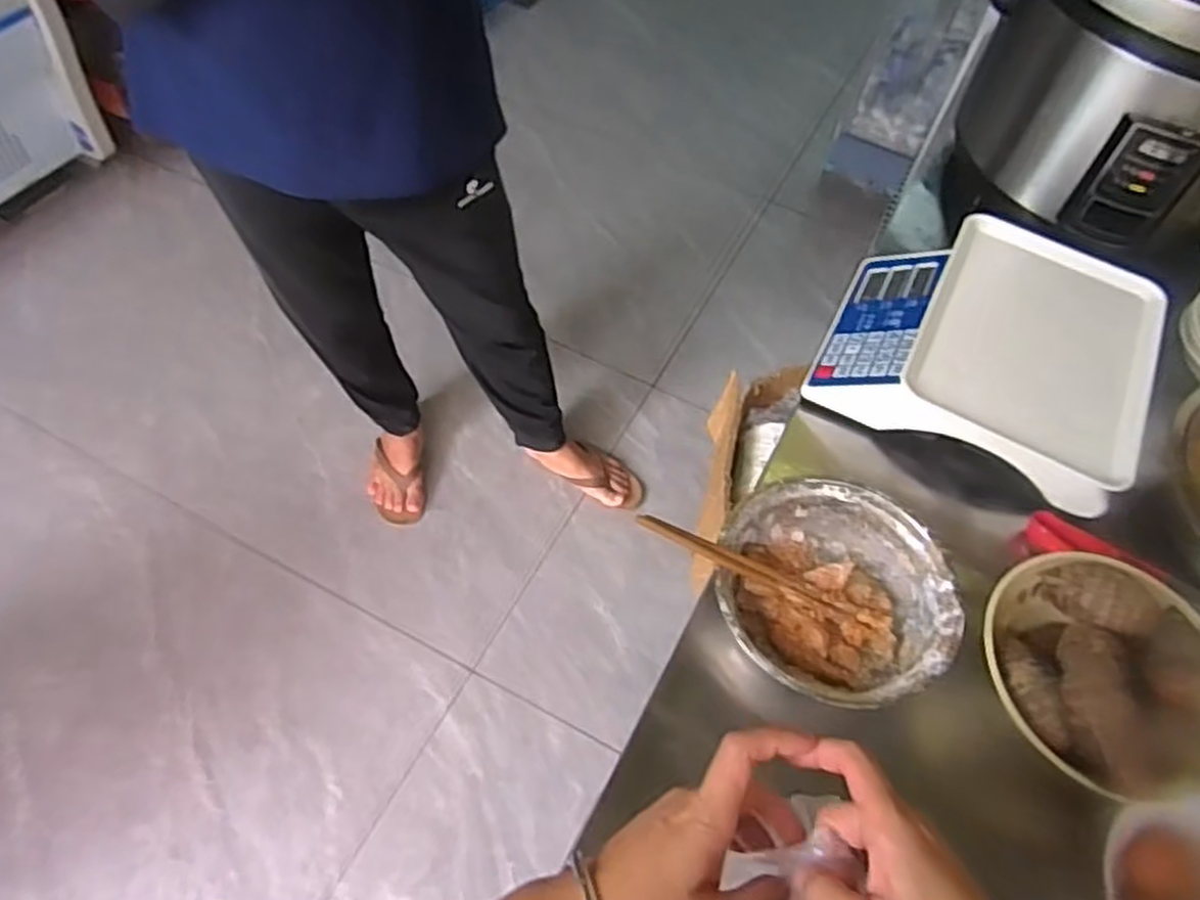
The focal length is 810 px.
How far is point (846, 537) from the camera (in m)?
0.669
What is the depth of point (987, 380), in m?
0.798
